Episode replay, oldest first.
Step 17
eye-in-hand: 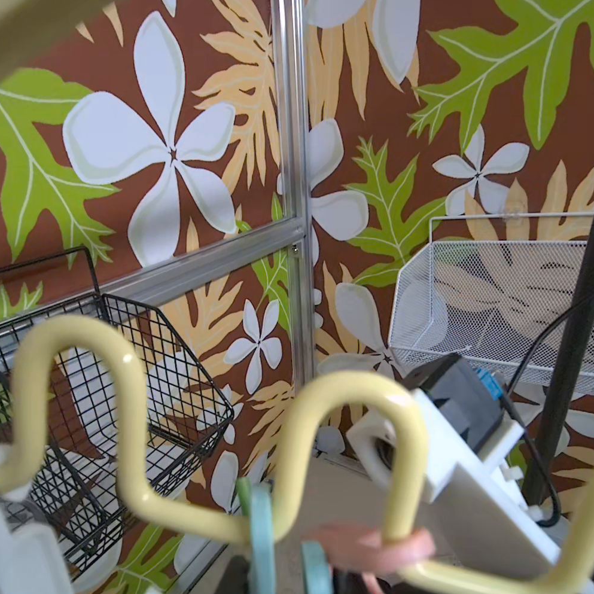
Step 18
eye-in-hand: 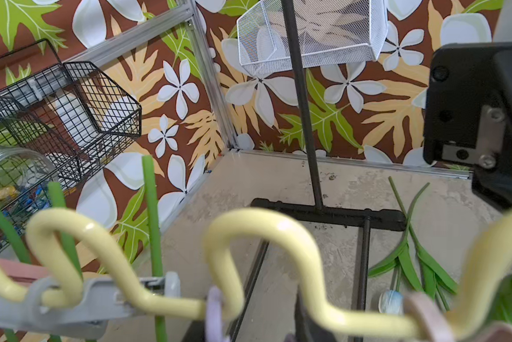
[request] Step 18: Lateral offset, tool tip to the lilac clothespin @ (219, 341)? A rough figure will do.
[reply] 10mm to the left
